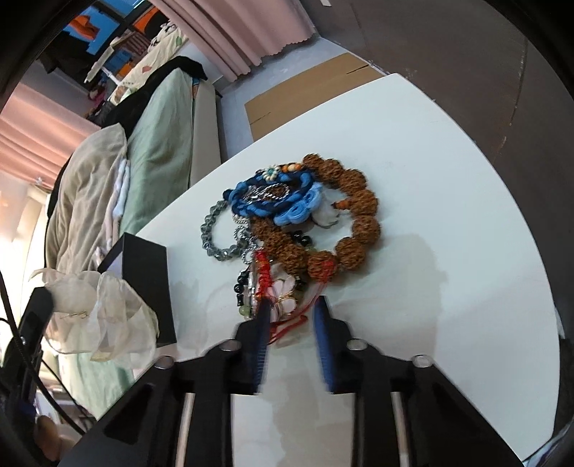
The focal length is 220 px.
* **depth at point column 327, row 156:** 0.165m
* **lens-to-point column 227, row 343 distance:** 0.080m
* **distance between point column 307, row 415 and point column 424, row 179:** 0.177m
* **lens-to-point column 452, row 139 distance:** 0.116m
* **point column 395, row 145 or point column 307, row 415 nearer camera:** point column 307, row 415
